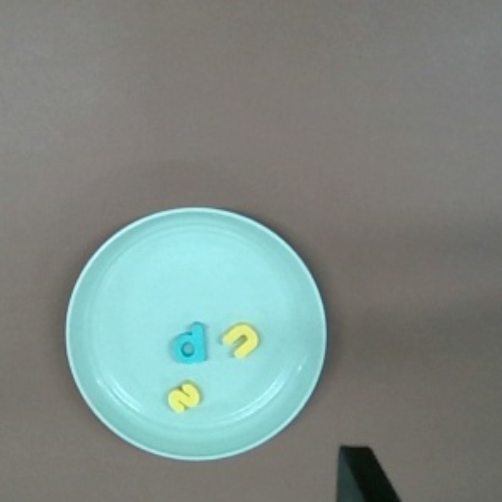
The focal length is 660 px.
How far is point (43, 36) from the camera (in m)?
0.502
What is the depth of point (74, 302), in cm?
49.6
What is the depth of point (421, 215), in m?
0.509
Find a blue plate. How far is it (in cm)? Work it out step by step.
Pixel: (182, 276)
Opposite edges: (67, 333), (325, 333)
Size in pixels = 325 - 67 = 258 px
True size ≈ 19.7 cm
Distance = focal length × true size / size in pixels = 660 × 19.7 / 258 = 50.4 cm
